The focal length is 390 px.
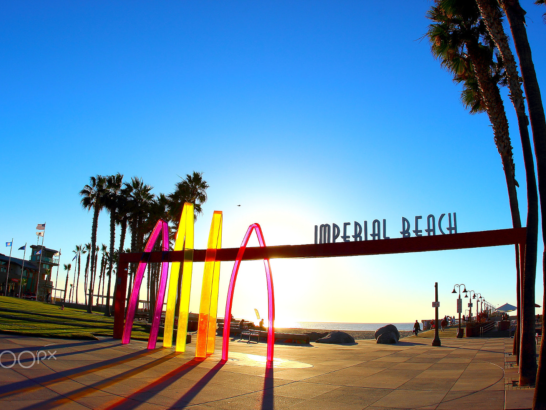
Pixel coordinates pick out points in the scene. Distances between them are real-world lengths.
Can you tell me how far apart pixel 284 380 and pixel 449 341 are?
22056 mm

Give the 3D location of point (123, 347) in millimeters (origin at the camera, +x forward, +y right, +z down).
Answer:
(16379, -6254, 5955)

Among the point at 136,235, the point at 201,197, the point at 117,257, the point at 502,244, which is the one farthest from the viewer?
the point at 117,257

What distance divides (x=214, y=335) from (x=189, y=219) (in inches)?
202

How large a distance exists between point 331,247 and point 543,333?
7.89 metres

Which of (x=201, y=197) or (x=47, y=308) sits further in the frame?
(x=47, y=308)

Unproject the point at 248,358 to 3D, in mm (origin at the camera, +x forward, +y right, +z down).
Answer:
(16128, -1014, 6282)

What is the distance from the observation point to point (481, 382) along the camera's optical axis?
1099 cm

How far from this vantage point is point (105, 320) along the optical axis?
32865mm

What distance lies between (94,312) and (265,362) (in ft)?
130

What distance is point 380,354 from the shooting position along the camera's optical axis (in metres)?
19.7

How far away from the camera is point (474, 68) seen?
15.6 meters

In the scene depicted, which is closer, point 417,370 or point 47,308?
point 417,370

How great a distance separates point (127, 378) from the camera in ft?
34.1

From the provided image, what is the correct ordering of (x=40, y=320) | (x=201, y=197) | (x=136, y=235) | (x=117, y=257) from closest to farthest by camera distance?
1. (x=40, y=320)
2. (x=201, y=197)
3. (x=136, y=235)
4. (x=117, y=257)

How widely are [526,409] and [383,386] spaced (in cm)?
392

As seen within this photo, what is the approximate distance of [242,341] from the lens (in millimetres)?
27130

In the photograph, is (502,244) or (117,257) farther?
(117,257)

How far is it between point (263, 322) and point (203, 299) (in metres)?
18.6

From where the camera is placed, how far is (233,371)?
12.7m

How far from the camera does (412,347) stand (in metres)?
24.9

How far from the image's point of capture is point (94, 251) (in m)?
47.3

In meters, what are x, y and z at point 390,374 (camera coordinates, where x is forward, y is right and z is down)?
(13.25, 3.94, 5.65)
